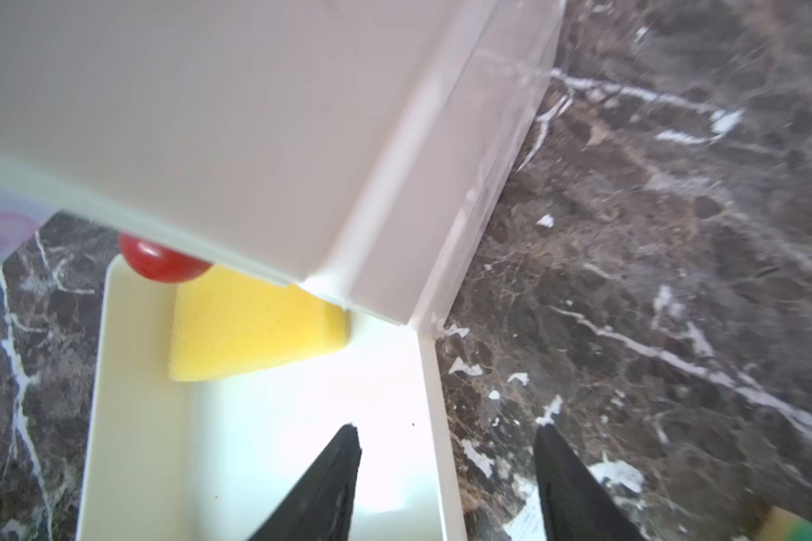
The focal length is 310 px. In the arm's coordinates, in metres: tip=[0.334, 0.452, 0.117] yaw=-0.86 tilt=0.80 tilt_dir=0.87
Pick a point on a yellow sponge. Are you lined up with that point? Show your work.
Yellow sponge: at (249, 324)
Going straight down, the gripper lands at: (473, 408)
Error right in the picture ≈ -0.138 m
Error up in the picture ≈ 0.045 m
Picture right, in the arm's axes = (cos(yaw), sin(yaw)) = (cos(-0.86), sin(-0.86)) = (0.652, -0.758)
Picture up, in the arm's axes = (-sin(yaw), cos(yaw)) = (0.758, 0.652)
Move = error right × picture right + error up × picture up = -0.138 × (0.652, -0.758) + 0.045 × (0.758, 0.652) = (-0.056, 0.134) m
Target = tip + move = (0.334, 0.452) + (-0.056, 0.134) = (0.278, 0.586) m
Length of the move = √((-0.056)² + 0.134²) = 0.145 m
Lined up (within 0.02 m)? 0.145 ≥ 0.02, so no
